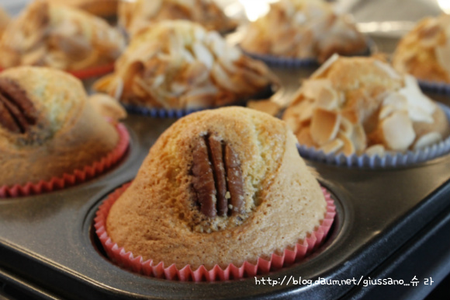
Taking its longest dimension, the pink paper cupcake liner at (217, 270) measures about 0.06 m.
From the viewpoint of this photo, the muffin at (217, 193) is 0.23 m away.
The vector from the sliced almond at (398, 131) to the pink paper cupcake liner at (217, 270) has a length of 0.12 m.
